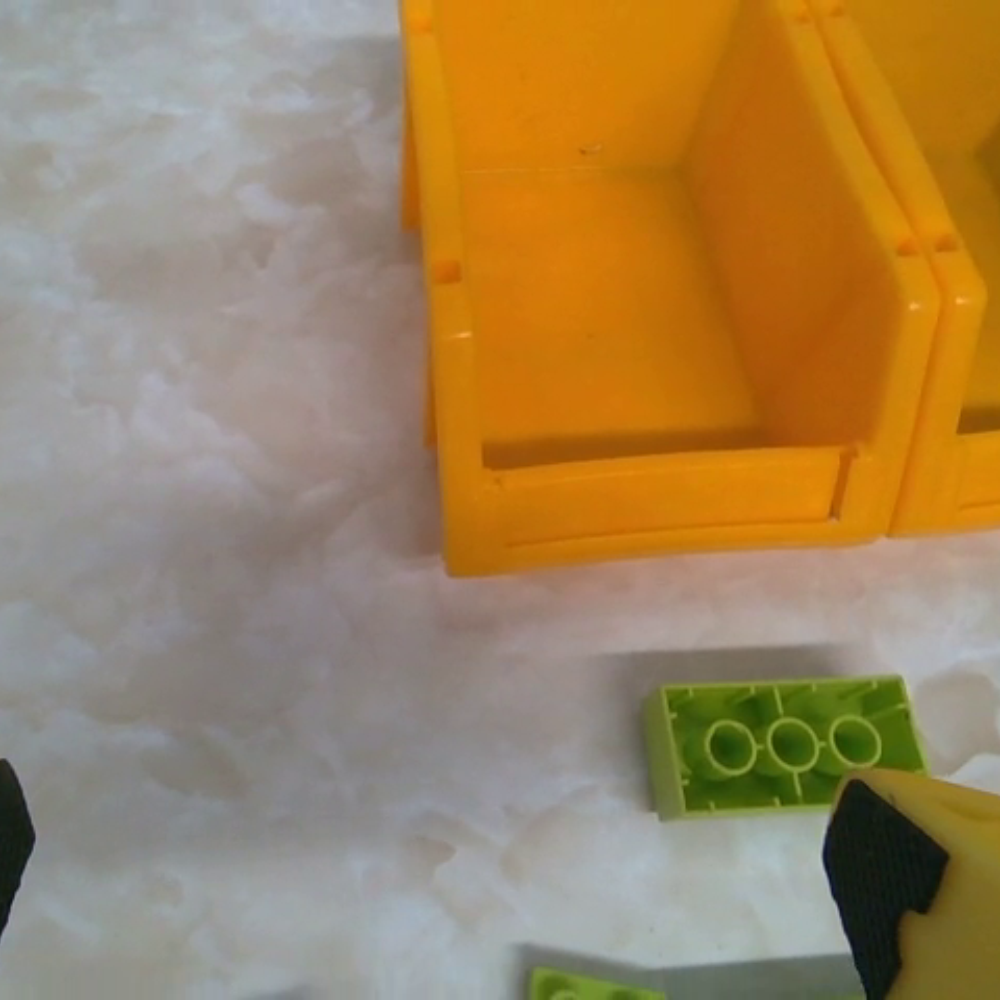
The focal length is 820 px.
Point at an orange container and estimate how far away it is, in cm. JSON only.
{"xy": [684, 296], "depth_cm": 28.5}
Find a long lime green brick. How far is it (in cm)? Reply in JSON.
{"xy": [734, 748], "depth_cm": 20.8}
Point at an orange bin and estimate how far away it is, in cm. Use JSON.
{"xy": [969, 92], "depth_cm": 29.5}
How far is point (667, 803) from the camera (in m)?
0.204
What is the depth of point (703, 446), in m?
0.260
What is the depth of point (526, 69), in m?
0.272
